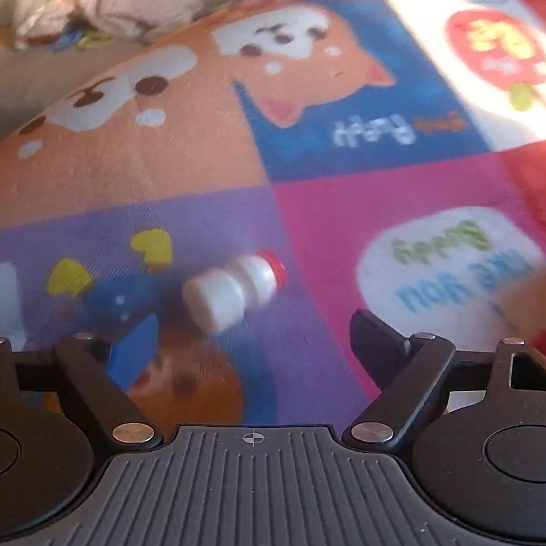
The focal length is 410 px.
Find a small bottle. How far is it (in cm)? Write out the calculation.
Position in the image: (232, 292)
Opposite edges: (189, 313), (275, 273)
Span in pixels = √((275 - 189)² + (313 - 273)²) = 95 px
Real span ≈ 4.1 cm
Distance = focal length × real span / span in pixels = 410 × 4.1 / 95 = 17.7 cm
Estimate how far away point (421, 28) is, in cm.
33.6
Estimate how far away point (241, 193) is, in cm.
22.1
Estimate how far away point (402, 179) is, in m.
0.25
